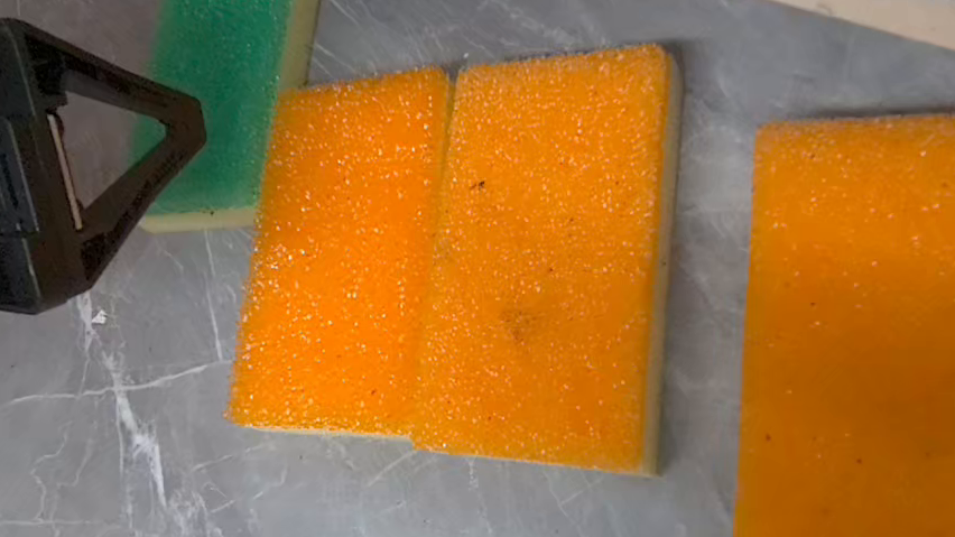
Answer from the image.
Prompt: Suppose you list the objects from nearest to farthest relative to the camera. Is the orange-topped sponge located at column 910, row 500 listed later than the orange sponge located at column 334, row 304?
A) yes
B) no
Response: B

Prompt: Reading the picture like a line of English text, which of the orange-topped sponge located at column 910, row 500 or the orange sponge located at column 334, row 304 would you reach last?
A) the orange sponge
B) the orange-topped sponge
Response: B

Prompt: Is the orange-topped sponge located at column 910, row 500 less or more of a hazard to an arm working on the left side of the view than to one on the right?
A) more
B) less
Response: B

